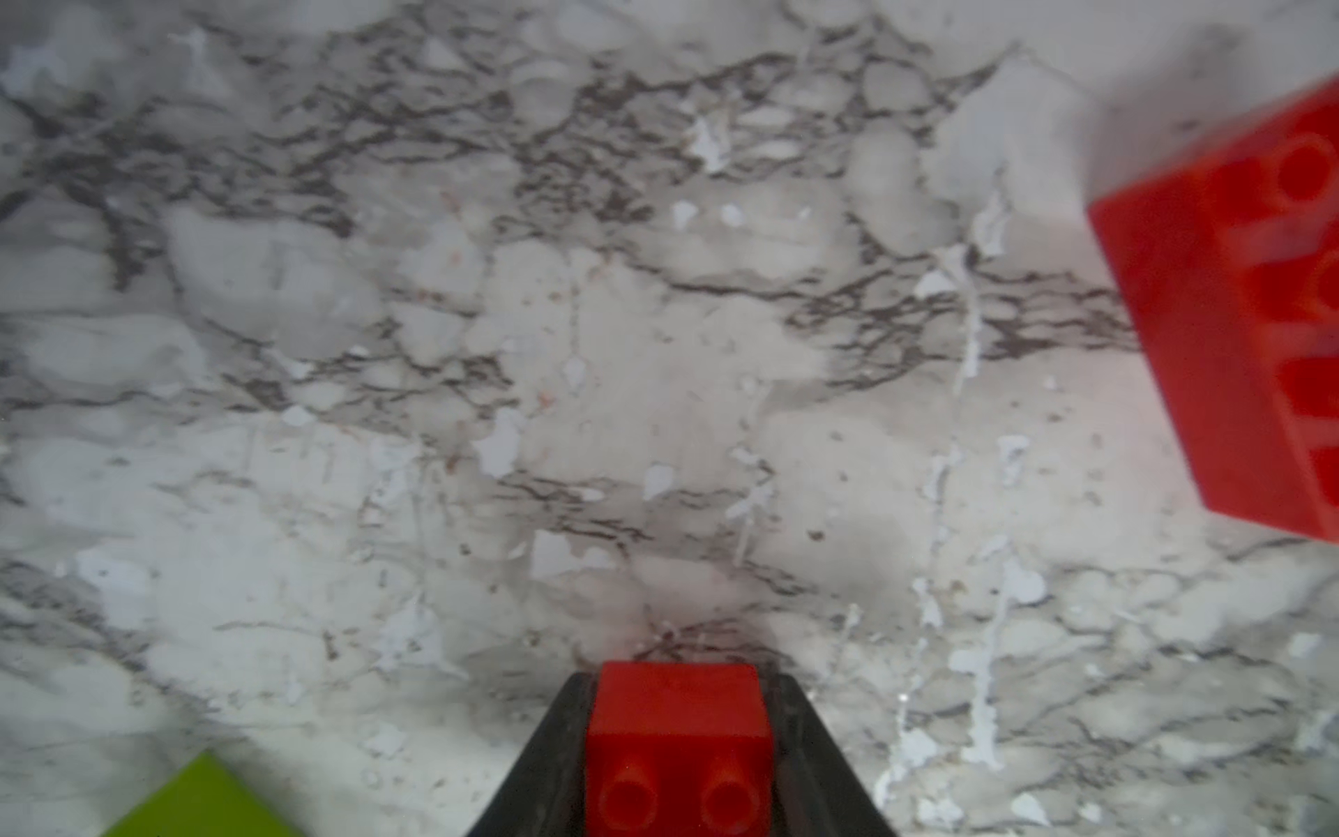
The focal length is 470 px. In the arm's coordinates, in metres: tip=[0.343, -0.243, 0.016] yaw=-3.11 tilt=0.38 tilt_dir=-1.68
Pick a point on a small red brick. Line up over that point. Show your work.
Small red brick: pixel (678, 748)
Going straight down, the gripper lands at: (676, 692)
Offset right in the picture: about -0.001 m
Offset up in the picture: about 0.006 m (measured in the arm's xy plane; from this camera angle, the point appears below the landing spot)
Picture right, in the arm's axes = (cos(yaw), sin(yaw)) = (cos(-3.11), sin(-3.11)) = (-1.000, -0.032)
Picture up, in the arm's axes = (-sin(yaw), cos(yaw)) = (0.032, -1.000)
Move = offset right * picture right + offset up * picture up = -0.001 * (-1.000, -0.032) + 0.006 * (0.032, -1.000) = (0.001, -0.006) m
Target = tip + move = (0.343, -0.243) + (0.001, -0.006) = (0.344, -0.249) m
Distance to move = sqrt(0.001^2 + (-0.006)^2) = 0.006 m
Already lined up (within 0.02 m)? 0.006 < 0.02, so yes
